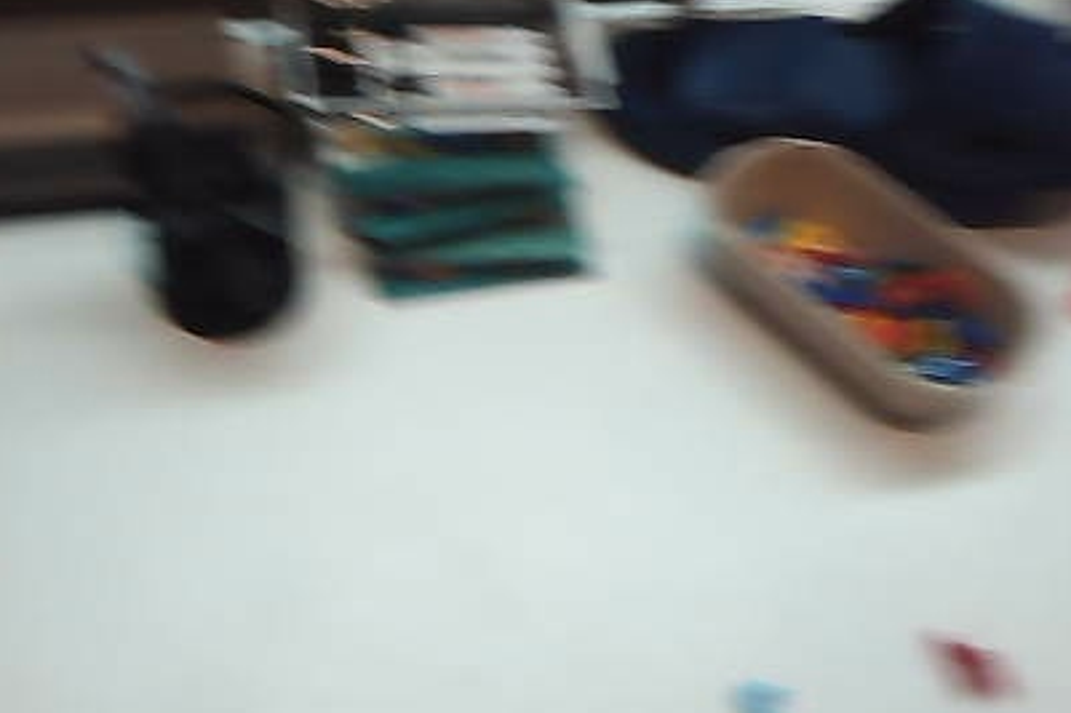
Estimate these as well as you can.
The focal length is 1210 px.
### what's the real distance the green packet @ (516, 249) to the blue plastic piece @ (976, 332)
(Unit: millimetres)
254

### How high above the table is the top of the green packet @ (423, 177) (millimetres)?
46

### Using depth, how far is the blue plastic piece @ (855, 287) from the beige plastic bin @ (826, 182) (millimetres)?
68

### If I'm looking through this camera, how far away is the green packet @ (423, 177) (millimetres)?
671

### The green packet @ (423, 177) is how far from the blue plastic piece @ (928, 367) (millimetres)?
289

